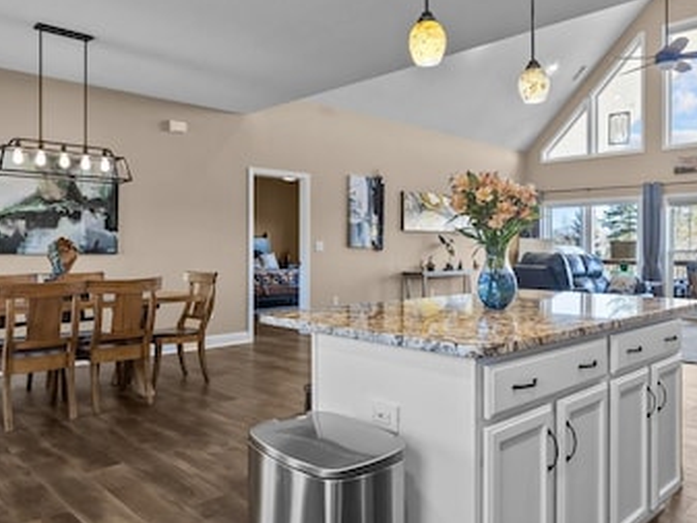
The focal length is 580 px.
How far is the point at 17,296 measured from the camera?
12.0 ft

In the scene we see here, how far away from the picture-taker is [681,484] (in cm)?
281

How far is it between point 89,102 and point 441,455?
5.15 meters

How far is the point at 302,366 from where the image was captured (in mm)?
5508

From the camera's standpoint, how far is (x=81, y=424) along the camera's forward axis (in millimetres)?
3801

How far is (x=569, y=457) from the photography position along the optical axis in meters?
1.85

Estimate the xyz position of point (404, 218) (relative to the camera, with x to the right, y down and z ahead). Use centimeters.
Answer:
(85, -68, 881)

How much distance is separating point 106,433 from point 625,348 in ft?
9.86

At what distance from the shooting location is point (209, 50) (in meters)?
4.43

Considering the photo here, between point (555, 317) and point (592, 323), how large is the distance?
0.20 meters

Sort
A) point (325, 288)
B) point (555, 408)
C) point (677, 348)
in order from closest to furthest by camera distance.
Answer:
point (555, 408) → point (677, 348) → point (325, 288)

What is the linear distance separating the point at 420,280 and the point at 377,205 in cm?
151

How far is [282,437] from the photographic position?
5.19ft

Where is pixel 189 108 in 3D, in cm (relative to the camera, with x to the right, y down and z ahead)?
(-172, -167, 622)

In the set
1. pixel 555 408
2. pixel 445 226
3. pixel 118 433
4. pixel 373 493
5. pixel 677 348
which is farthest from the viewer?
pixel 445 226

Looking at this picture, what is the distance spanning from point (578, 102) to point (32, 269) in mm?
9200

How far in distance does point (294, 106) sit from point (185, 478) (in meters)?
5.27

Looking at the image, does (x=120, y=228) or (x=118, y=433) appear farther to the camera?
(x=120, y=228)

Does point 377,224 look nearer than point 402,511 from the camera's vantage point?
No

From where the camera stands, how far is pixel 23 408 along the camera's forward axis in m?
4.22

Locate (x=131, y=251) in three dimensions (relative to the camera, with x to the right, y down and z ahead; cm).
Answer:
(-218, -12, 585)

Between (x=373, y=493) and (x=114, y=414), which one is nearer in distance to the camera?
(x=373, y=493)

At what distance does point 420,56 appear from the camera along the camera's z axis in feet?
7.40
